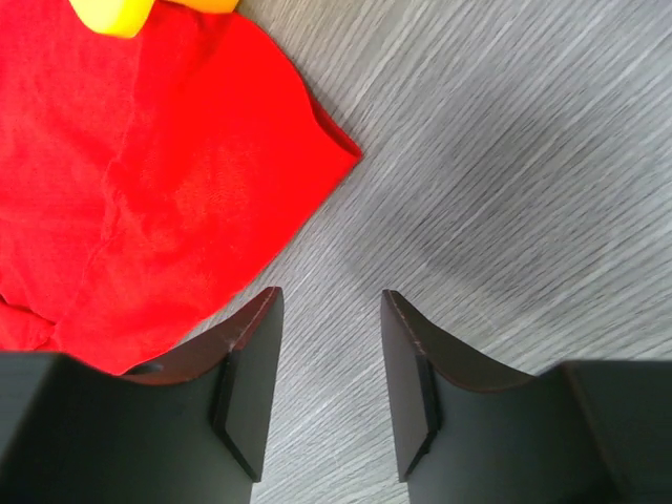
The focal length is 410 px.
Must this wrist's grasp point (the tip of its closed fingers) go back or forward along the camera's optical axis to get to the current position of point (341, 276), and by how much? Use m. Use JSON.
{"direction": "forward", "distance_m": 0.040}

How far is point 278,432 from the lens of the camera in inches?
9.63

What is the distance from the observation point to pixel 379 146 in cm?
16.3

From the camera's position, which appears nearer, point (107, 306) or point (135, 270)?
point (135, 270)

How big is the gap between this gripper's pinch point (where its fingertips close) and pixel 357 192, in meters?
0.05

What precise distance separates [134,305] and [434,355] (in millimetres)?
265

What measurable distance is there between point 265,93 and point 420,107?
7.5cm

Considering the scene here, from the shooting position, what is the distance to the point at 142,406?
4.8 centimetres

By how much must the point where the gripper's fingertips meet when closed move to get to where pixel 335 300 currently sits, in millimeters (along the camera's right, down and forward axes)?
(2, 5, 45)

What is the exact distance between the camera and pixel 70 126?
0.976 feet

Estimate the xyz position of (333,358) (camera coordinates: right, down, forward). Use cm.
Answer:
(-0.2, 5.3, 20.4)

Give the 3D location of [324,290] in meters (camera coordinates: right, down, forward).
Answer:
(-0.006, 0.019, 0.197)

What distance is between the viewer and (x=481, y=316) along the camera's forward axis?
0.15 metres

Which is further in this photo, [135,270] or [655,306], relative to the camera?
[135,270]

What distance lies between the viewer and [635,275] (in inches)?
4.87

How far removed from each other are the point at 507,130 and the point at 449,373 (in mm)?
93

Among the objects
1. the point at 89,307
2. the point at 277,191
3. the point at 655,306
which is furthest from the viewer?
the point at 89,307

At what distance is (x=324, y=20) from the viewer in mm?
163

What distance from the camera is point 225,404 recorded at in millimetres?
73

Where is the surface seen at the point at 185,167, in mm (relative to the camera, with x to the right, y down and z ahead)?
(-84, -47, 227)

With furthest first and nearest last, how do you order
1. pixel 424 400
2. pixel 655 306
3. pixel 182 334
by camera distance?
pixel 182 334 → pixel 655 306 → pixel 424 400

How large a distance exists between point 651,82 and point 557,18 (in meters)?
0.03

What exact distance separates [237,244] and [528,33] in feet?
0.52

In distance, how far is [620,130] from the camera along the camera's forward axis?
0.386 feet

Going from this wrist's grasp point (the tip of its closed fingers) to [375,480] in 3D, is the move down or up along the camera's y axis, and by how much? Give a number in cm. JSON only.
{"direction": "down", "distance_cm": 9.9}

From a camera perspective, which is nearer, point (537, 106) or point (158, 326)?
point (537, 106)

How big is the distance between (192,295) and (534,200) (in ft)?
0.64
